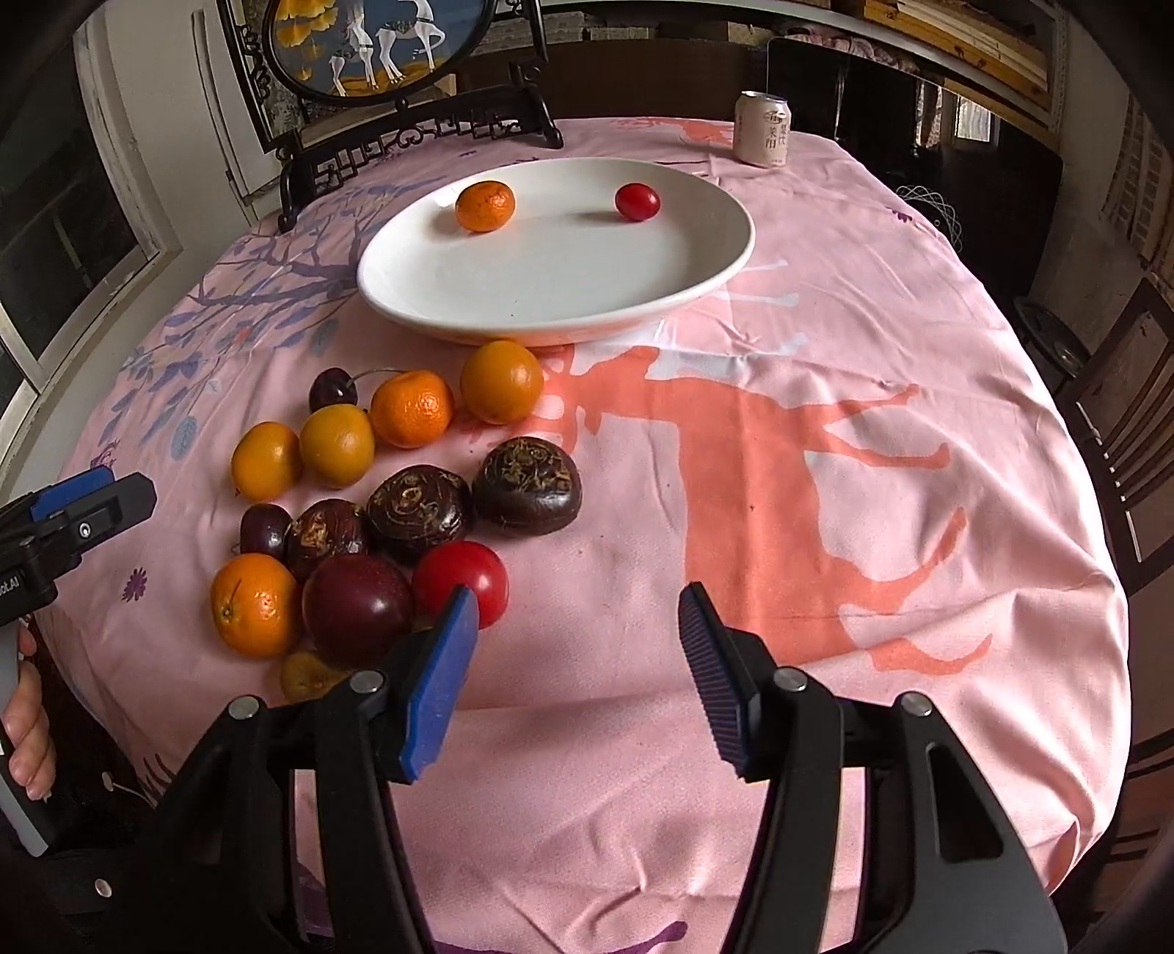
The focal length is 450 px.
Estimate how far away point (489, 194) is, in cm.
28.1
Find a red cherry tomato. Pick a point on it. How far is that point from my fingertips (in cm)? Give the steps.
Where the fingertips would meet: pixel (585, 603), depth ≈ 12.9 cm
Red cherry tomato: pixel (470, 564), depth ≈ 14.0 cm
Ahead = object depth − fingertip depth = 14.0 − 12.9 = 1.1 cm
Right of the fingertips ≈ -3.6 cm
Down from the fingertips ≈ -0.9 cm
Straight-line distance = √(ahead² + right² + down²) = √(1.1² + (-3.6)² + (-0.9)²) = 3.9 cm
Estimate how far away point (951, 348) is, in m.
0.203
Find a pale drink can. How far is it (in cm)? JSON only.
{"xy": [760, 114], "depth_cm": 34.1}
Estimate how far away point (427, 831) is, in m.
0.099
